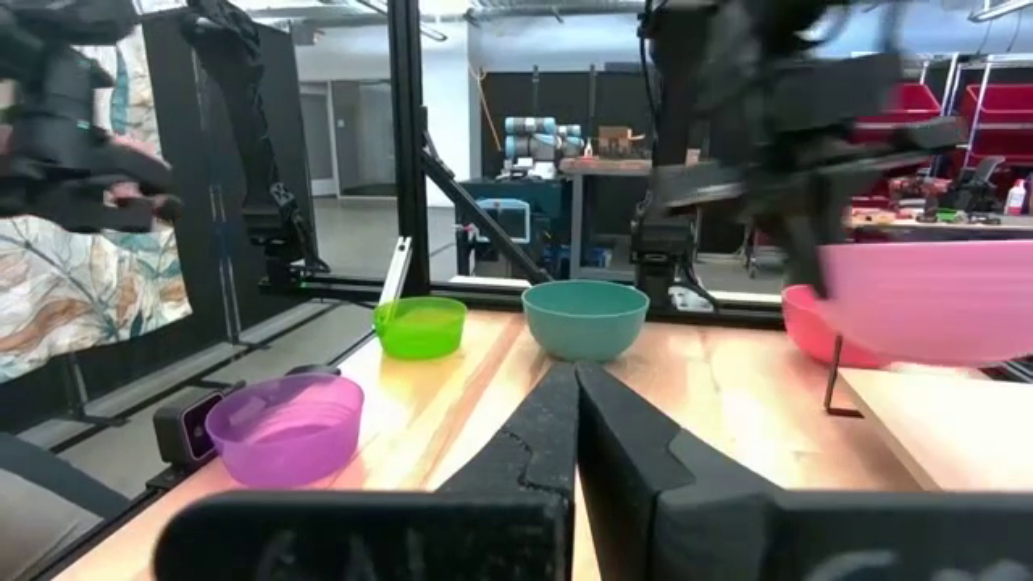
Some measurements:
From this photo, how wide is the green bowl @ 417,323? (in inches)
4.1 inches
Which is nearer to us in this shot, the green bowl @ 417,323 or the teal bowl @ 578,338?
the teal bowl
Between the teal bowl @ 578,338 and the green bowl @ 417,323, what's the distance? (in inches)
8.5 inches
